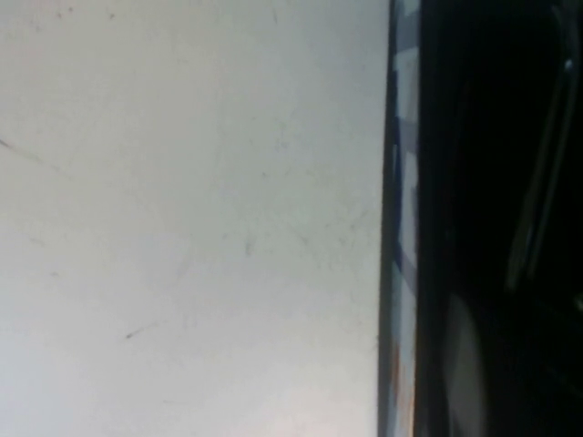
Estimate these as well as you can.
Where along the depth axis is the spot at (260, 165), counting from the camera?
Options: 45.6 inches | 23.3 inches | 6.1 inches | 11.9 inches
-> 6.1 inches
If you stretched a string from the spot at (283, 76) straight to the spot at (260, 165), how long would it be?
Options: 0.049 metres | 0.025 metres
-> 0.025 metres
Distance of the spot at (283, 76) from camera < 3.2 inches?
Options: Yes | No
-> No
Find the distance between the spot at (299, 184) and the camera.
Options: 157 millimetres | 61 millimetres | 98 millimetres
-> 157 millimetres
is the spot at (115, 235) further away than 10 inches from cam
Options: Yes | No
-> No
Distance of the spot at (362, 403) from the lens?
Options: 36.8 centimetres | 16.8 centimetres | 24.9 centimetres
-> 16.8 centimetres
